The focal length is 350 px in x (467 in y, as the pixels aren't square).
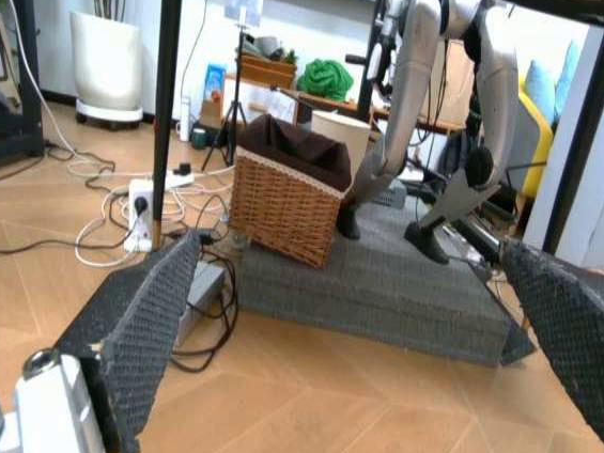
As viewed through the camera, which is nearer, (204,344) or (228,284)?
(204,344)

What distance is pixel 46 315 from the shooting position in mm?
817

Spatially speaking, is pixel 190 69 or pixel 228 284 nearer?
pixel 228 284

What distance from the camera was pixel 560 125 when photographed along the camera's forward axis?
170.0 cm

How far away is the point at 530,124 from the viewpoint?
2.008m

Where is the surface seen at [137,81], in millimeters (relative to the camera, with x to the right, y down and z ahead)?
(-1082, -716, 2318)

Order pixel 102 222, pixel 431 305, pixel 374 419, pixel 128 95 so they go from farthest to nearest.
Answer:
pixel 128 95
pixel 102 222
pixel 431 305
pixel 374 419

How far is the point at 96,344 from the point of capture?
0.231ft

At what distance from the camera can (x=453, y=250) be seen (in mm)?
1309

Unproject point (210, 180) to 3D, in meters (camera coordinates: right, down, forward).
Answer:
(-0.477, -0.183, 1.829)

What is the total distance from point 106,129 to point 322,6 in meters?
1.565

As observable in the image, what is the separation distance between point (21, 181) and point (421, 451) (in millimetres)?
1593

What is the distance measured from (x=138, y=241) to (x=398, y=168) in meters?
0.836

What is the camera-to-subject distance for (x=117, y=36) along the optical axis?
211.8 centimetres

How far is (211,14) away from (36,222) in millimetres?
1726

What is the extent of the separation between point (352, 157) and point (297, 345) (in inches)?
25.96

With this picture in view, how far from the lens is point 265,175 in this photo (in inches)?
36.84

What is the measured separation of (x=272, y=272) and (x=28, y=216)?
2.854 ft

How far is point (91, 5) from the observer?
8.124 ft

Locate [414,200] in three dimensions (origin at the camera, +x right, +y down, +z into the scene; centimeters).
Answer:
(60.1, -10.5, 182.6)

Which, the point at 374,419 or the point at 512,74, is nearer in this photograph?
the point at 374,419

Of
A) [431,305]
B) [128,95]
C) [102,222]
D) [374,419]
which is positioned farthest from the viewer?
[128,95]

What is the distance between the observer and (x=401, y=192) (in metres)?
1.608
